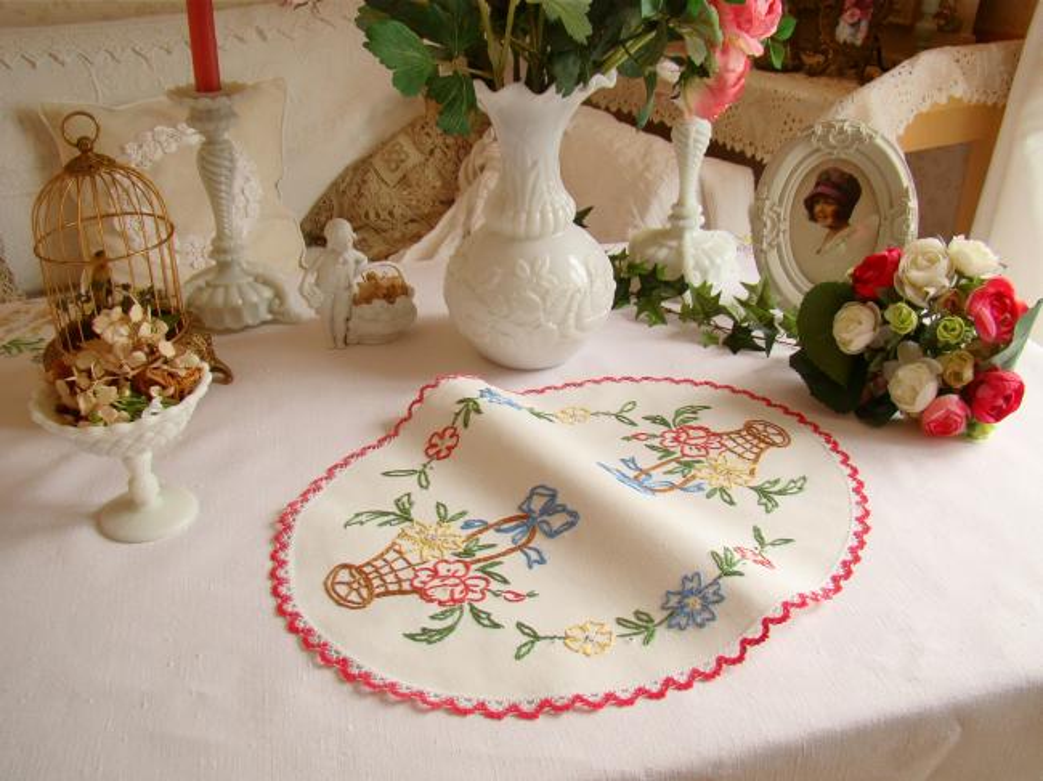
breadth of the rose bouquet at (x=918, y=339) = 170 millimetres
the white ornate candle stand at (x=228, y=247) distance from the gold wire birdcage at (x=103, y=242) = 133 millimetres
the gold wire birdcage physical width = 114 millimetres
width (the lace pillow at (x=182, y=182)) = 359 millimetres
nearer item, the gold wire birdcage vs the embroidered doily = The embroidered doily
